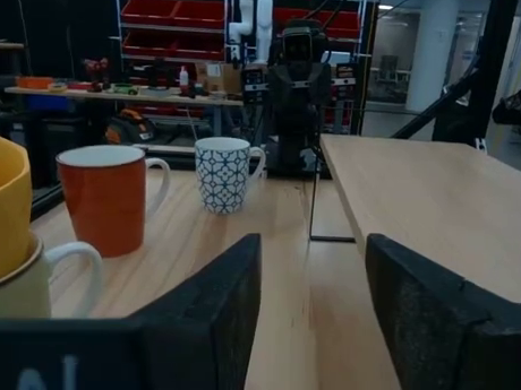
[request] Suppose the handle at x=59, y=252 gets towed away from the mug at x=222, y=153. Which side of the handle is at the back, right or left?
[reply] right
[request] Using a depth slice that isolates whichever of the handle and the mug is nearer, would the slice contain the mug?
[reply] no
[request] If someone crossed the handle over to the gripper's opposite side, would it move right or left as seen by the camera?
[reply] right
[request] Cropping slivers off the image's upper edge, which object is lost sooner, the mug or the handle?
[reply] the mug
